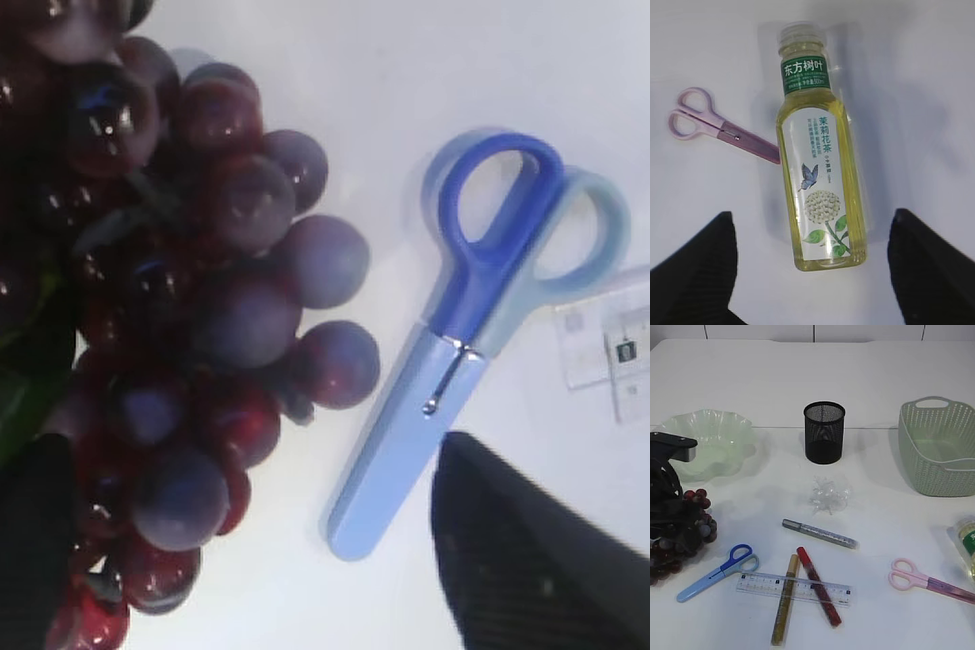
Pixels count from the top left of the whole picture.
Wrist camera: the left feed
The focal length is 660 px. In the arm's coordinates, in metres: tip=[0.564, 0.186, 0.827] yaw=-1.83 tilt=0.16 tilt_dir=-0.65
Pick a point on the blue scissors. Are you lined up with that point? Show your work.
Blue scissors: pixel (473, 325)
Going straight down, the gripper lands at: (249, 448)
Offset right in the image ≈ 0.061 m
Offset up in the image ≈ 0.014 m
Image right, in the arm's axes = (cos(yaw), sin(yaw)) = (cos(-1.83), sin(-1.83)) = (-0.256, -0.967)
Image up, in the arm's axes = (-sin(yaw), cos(yaw)) = (0.967, -0.256)
Move = offset right × image right + offset up × image up = 0.061 × (-0.256, -0.967) + 0.014 × (0.967, -0.256) = (-0.002, -0.063) m
Goal = tip + move = (0.564, 0.186) + (-0.002, -0.063) = (0.562, 0.123) m
Distance to move = √((-0.002)² + (-0.063)²) = 0.063 m
Lined up (within 0.02 m)? 0.063 ≥ 0.02, so no
